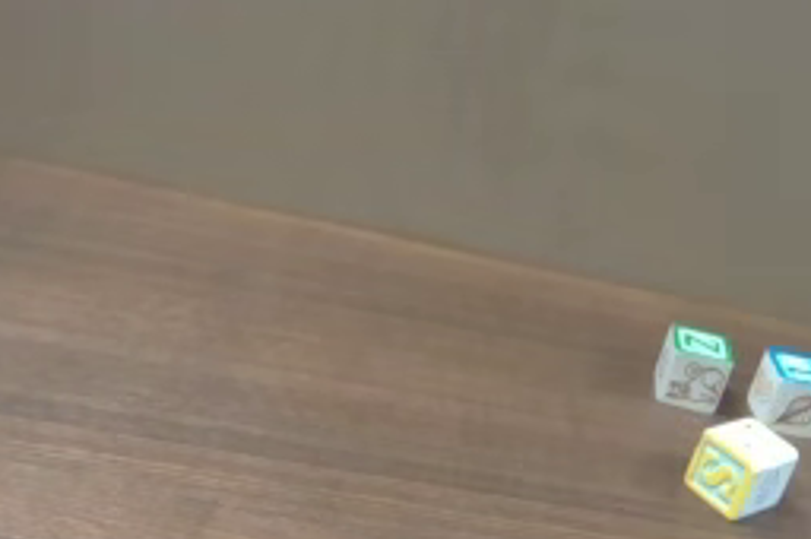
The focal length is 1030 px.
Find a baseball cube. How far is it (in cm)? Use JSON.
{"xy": [698, 359], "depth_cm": 49.8}
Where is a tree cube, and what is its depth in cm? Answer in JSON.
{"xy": [742, 467], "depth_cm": 42.6}
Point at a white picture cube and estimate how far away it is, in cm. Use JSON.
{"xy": [790, 394], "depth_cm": 49.6}
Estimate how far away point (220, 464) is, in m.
0.399
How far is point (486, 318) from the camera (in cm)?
55.2
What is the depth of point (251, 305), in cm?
51.6
